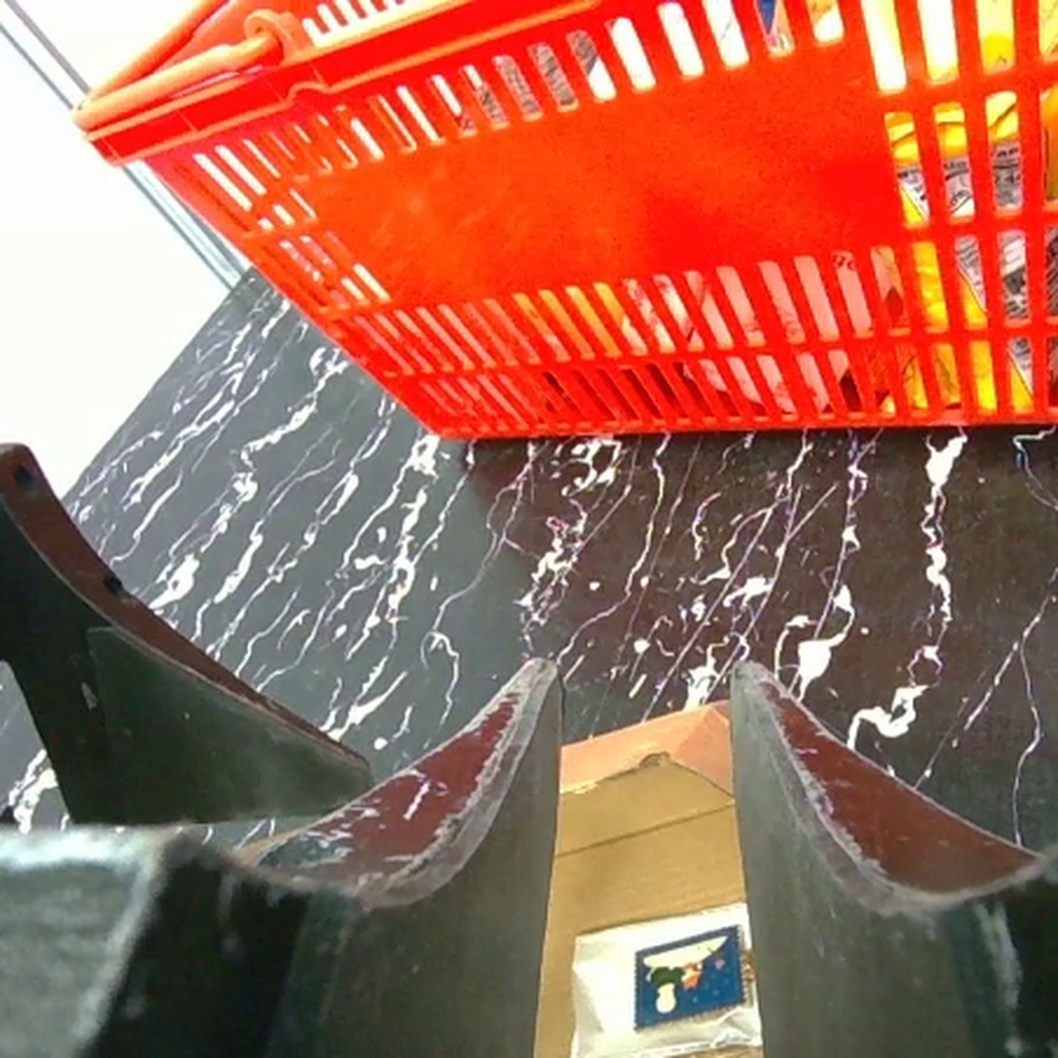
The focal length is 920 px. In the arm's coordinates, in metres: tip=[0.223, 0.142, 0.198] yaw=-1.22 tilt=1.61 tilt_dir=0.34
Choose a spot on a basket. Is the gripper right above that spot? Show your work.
Basket: at (569, 216)
Going straight down, the gripper lands at: (914, 1015)
Error right in the picture ≈ -0.050 m
Error up in the picture ≈ 0.258 m
Picture right, in the arm's axes = (cos(yaw), sin(yaw)) = (cos(-1.22), sin(-1.22)) = (0.344, -0.939)
Picture up, in the arm's axes = (-sin(yaw), cos(yaw)) = (0.939, 0.344)
Move = error right · picture right + error up · picture up = -0.050 · (0.344, -0.939) + 0.258 · (0.939, 0.344) = (0.225, 0.136) m
Goal = tip + move = (0.223, 0.142) + (0.225, 0.136) = (0.448, 0.278) m
Distance to move = √(0.225² + 0.136²) = 0.263 m
Lined up (within 0.02 m)? 0.263 ≥ 0.02, so no
